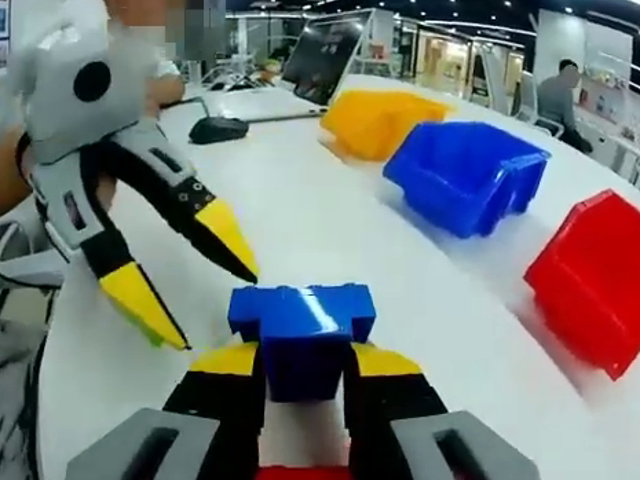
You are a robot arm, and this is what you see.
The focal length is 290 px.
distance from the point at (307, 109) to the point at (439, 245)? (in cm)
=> 44.1 cm
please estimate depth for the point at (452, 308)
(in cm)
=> 18.4 cm
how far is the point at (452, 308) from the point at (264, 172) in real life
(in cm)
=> 25.4 cm
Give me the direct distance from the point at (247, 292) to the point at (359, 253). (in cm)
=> 12.2 cm
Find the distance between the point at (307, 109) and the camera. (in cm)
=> 55.8 cm
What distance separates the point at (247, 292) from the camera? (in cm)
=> 12.6 cm
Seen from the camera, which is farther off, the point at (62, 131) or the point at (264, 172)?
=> the point at (264, 172)
